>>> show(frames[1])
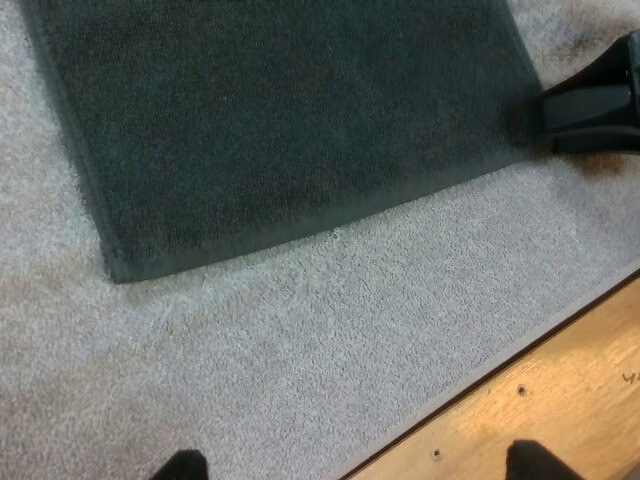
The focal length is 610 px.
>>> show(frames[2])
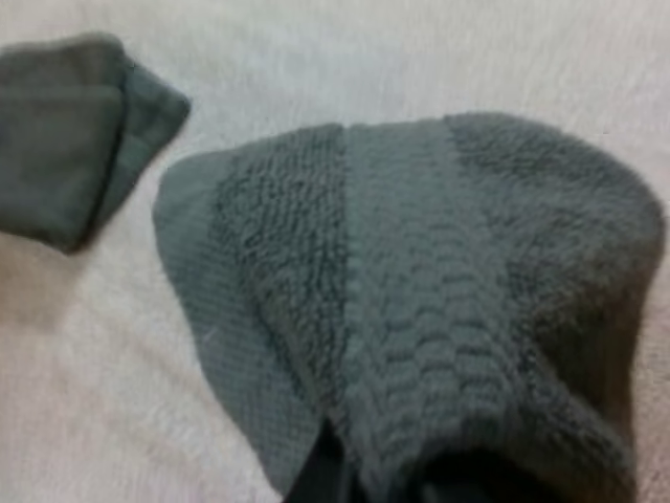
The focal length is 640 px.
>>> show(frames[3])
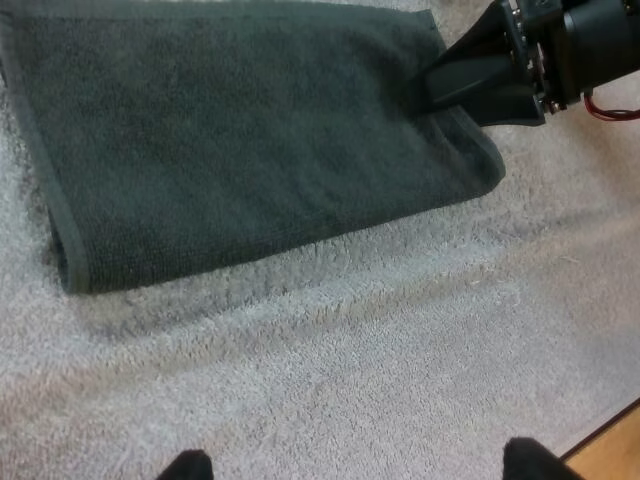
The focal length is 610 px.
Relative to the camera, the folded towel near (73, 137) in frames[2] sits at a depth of 499 millimeters.
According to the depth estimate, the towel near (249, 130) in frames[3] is 359 millimeters from the camera.
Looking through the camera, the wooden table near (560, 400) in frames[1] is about 392 millimeters away.
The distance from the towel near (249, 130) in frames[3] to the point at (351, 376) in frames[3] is 156 millimeters.
